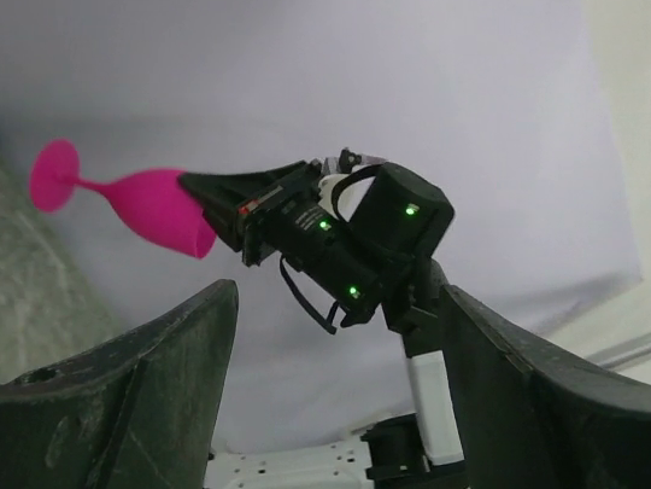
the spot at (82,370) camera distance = 3.2in
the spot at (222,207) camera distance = 16.4in
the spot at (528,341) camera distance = 4.0in
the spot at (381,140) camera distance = 28.9in
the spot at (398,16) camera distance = 26.3in
